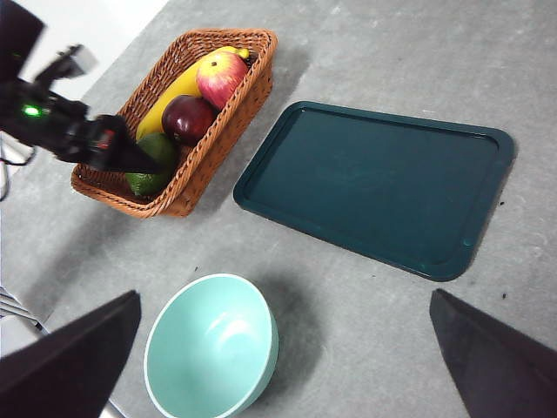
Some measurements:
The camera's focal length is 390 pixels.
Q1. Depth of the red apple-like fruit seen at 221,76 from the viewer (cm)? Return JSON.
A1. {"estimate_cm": 48.7}

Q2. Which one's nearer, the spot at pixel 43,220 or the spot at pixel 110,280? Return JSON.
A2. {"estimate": "spot at pixel 110,280"}

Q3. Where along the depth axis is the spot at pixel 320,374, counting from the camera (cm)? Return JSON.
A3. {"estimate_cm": 33.1}

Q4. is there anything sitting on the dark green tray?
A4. no, the tray is empty.

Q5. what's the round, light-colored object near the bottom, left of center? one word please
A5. bowl

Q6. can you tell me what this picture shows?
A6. a robot arm reaches into a wicker basket of fruit on a gray surface, with an empty dark green tray and a mint-colored bowl nearby.

